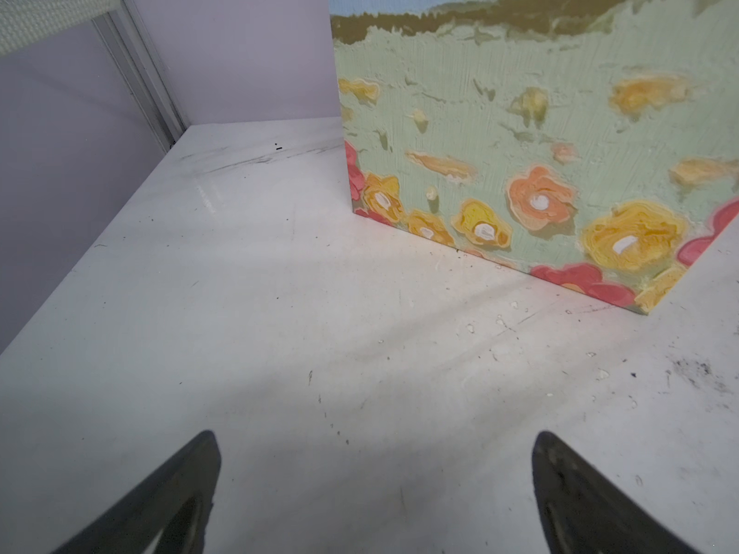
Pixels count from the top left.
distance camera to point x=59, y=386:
188 mm
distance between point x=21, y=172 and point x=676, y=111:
404 mm
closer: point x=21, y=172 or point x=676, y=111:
point x=676, y=111
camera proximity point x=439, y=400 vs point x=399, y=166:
point x=439, y=400
